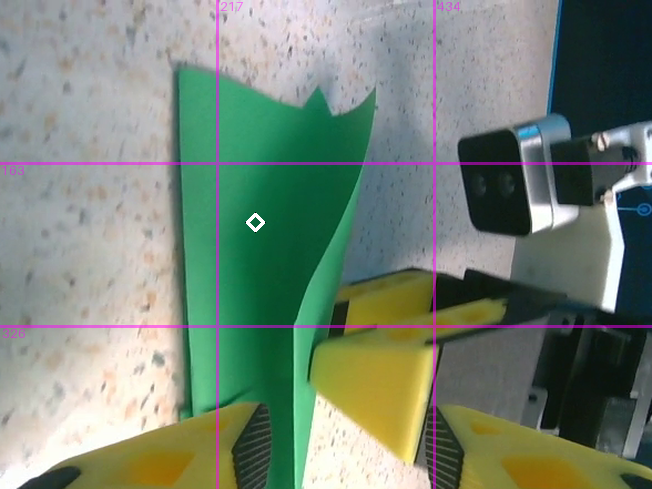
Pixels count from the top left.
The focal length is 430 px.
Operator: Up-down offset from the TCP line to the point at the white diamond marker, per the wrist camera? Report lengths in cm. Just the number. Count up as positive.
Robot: +2.0
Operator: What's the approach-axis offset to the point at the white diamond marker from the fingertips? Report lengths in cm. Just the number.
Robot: 6.7
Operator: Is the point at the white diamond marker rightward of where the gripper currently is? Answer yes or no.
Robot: No.
